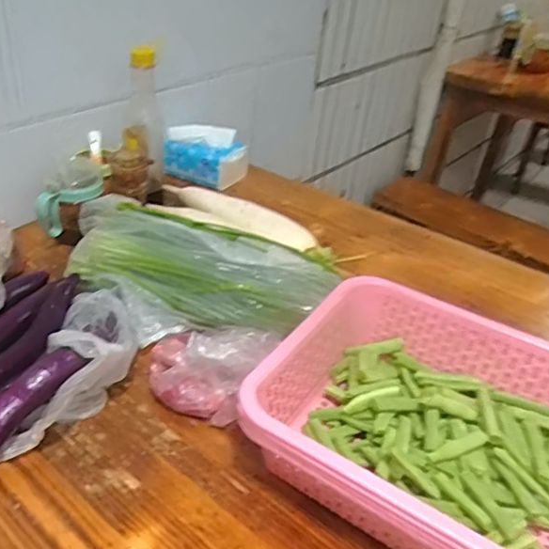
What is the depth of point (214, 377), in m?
0.50
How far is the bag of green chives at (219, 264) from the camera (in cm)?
65.2
